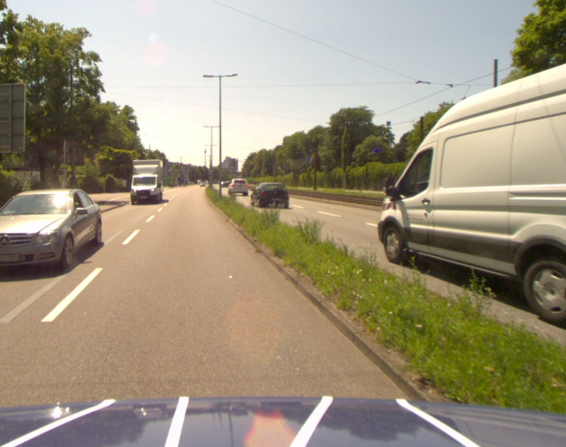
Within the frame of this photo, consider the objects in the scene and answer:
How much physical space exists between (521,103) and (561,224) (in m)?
1.44

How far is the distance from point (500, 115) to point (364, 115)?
7353cm

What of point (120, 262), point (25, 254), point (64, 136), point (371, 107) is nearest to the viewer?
point (25, 254)

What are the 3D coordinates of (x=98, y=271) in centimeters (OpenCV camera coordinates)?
(-348, 93, 747)

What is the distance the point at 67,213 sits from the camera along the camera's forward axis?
7.88m

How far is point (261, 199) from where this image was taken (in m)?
23.2

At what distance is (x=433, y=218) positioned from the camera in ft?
23.0

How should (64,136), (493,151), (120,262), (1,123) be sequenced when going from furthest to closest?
(64,136) → (1,123) → (120,262) → (493,151)

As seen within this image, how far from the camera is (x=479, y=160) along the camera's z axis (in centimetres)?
604

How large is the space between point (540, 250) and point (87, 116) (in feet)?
103

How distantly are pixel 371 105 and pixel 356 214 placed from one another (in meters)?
63.0

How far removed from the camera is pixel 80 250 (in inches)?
314

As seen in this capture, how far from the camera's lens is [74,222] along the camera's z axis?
7.74 m

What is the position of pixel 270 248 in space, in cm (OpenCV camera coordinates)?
(-37, 49, 879)

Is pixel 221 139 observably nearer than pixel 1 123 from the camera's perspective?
No

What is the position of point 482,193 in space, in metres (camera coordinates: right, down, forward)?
(2.34, -0.41, 5.99)

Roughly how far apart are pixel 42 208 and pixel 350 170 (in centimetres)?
5903

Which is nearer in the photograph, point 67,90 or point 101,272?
point 101,272

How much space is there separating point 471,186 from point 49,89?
36.0 meters

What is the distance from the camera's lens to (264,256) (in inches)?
329

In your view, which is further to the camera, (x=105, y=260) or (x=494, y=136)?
(x=105, y=260)

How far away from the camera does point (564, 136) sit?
4.86 meters

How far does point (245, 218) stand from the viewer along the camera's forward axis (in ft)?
43.6
